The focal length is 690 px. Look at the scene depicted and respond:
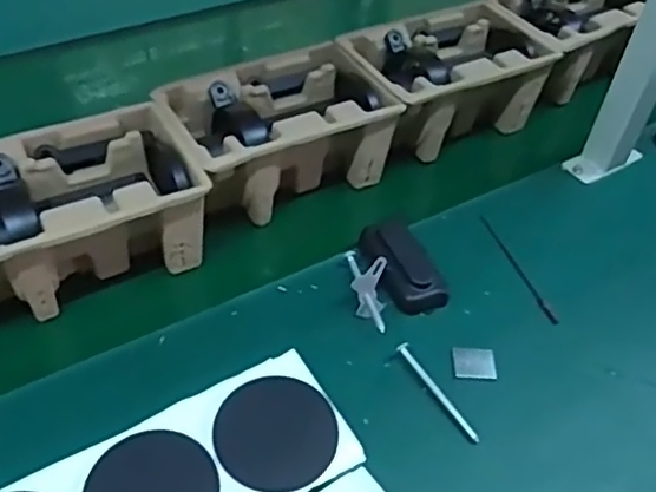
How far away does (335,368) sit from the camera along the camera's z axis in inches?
23.16

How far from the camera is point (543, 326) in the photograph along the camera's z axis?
643mm

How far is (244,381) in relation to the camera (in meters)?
0.561

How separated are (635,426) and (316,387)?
10.54 inches

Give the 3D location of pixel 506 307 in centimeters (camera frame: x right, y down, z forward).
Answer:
(16.9, 5.8, 65.4)

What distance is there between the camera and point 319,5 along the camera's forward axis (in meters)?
1.112

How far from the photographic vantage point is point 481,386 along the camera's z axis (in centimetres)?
58.8

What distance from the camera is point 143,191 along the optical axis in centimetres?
58.2

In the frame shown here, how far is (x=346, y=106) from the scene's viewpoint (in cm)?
68.8

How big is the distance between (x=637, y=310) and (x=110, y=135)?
1.770 ft

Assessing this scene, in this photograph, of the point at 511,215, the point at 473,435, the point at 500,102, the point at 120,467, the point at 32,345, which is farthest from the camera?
the point at 500,102

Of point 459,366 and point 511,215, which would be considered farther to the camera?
point 511,215

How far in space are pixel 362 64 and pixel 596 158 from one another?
293 millimetres

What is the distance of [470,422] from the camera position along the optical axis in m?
0.564

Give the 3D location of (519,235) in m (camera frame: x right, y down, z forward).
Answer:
(0.202, -0.011, 0.729)

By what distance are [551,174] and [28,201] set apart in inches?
22.09

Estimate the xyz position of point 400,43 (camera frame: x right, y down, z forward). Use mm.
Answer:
(83, -233, 790)

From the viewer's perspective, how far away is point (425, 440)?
55.7 cm

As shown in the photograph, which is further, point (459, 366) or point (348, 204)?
point (348, 204)

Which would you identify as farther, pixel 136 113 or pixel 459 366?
pixel 136 113

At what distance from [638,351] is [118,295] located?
19.11 inches

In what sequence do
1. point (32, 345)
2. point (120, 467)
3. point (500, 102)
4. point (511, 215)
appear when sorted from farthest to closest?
point (500, 102) → point (511, 215) → point (32, 345) → point (120, 467)

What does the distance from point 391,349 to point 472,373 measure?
72 millimetres
